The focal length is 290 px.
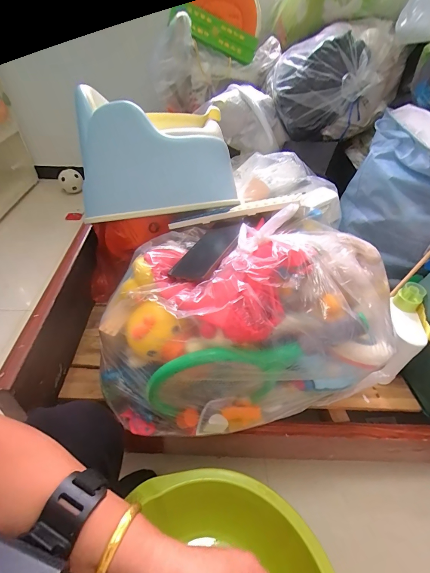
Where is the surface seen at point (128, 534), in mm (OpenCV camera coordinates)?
(-68, 193, 228)

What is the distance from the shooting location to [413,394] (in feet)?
2.08

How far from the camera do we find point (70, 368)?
2.022 ft

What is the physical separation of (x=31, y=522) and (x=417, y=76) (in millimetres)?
1144

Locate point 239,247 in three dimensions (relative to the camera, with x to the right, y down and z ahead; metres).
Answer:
(0.035, -0.057, 0.424)

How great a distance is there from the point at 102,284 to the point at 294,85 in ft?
2.74

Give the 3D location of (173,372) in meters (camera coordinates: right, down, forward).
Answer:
(-0.059, 0.123, 0.417)

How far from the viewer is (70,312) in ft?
2.28

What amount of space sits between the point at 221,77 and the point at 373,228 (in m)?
0.80

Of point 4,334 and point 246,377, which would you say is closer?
point 246,377

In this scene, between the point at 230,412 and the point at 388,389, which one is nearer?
the point at 230,412

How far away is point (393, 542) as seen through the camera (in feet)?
2.16

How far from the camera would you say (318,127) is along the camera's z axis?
3.102 ft

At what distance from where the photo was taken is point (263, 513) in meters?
0.65

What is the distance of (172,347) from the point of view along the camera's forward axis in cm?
45.8

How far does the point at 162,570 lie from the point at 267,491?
375 mm

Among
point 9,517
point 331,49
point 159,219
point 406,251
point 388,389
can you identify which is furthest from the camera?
point 331,49

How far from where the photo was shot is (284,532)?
0.62m

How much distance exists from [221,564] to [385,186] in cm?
80.3

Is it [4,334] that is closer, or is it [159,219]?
[159,219]

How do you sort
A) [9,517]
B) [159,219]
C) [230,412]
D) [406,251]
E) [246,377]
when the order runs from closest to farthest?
[9,517] < [246,377] < [230,412] < [159,219] < [406,251]

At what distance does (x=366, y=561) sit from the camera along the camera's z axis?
2.039 ft

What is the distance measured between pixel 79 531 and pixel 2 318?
1.09 metres
